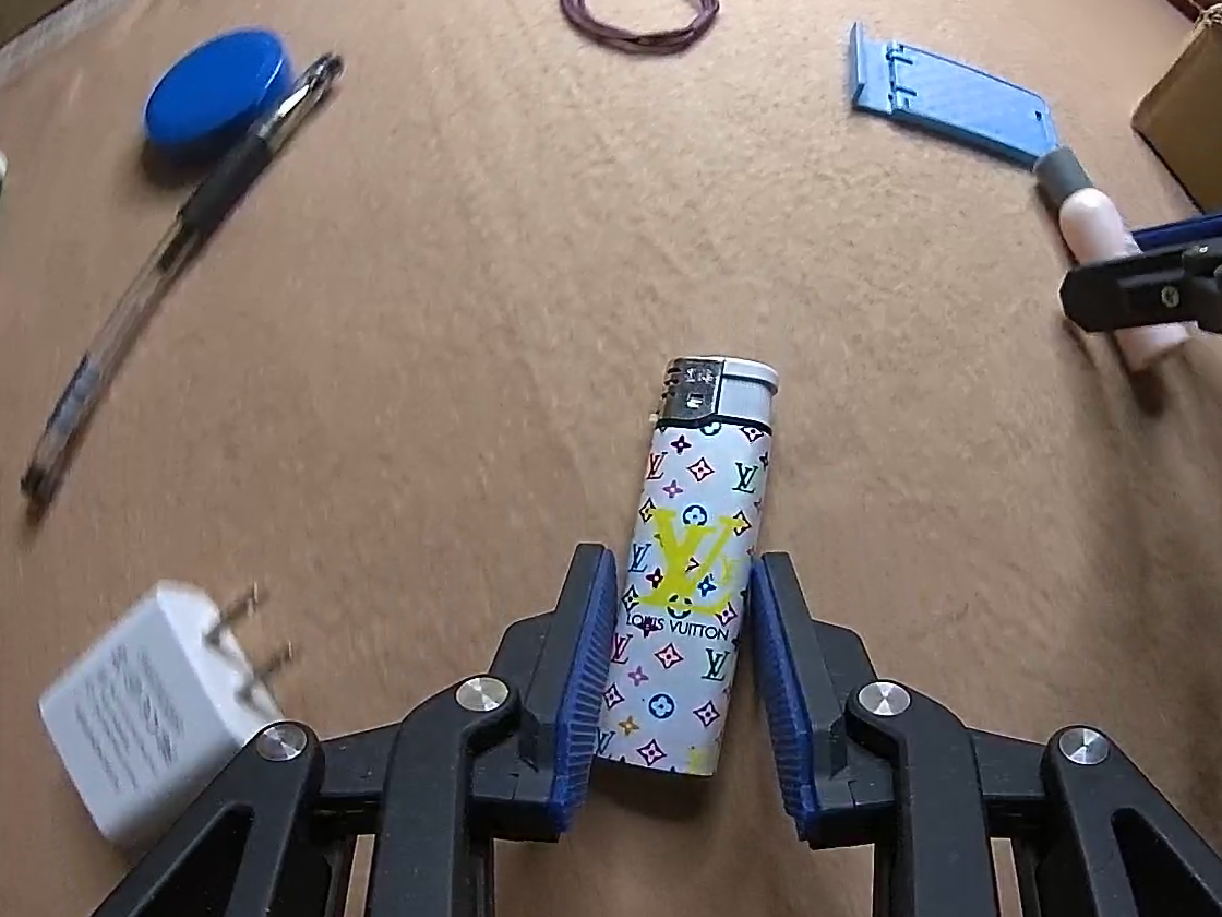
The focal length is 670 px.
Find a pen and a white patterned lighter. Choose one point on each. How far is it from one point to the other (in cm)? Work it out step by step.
Pen: at (167, 270), depth ≈ 13.5 cm
White patterned lighter: at (693, 564), depth ≈ 11.6 cm
Offset across the image ≈ 14.9 cm
Depth offset = 13.5 − 11.6 = 1.9 cm
Straight-line distance = √(offset across the image² + depth offset²) = √(14.9² + 1.9²) = 15.0 cm
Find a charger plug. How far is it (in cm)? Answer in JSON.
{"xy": [156, 712], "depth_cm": 8.2}
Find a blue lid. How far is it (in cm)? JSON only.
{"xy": [216, 95], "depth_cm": 14.5}
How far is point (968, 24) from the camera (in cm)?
21.8
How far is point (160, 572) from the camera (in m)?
0.111
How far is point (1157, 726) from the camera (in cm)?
12.5
